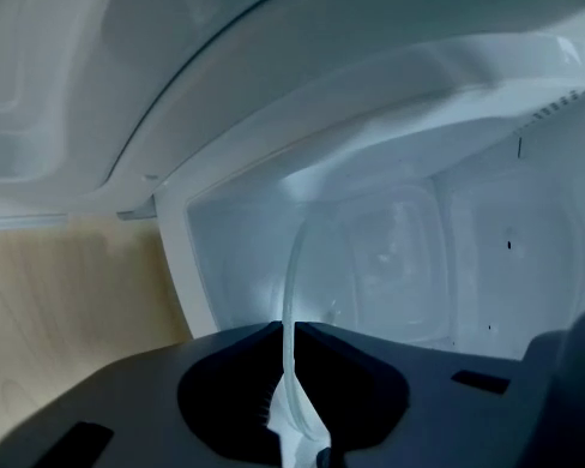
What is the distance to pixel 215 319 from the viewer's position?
8.0 cm

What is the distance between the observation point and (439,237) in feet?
0.770

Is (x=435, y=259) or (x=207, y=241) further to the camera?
(x=435, y=259)

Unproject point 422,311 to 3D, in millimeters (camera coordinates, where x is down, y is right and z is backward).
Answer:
(134, 226, -262)

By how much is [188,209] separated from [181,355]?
0.205 feet

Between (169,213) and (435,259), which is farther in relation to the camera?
(435,259)

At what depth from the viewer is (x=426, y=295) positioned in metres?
0.257

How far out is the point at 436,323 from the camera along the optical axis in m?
0.249

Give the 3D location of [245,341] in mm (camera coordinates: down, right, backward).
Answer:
(51, -22, -77)

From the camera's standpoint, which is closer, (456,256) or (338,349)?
(338,349)

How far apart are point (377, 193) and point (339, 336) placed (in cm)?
24.8

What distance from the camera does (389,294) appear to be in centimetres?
28.6

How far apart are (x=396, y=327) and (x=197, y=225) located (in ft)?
1.164

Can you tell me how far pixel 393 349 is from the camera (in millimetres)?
61

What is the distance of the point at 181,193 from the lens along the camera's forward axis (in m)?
0.069

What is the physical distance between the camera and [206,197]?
70 mm

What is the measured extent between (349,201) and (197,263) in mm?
257
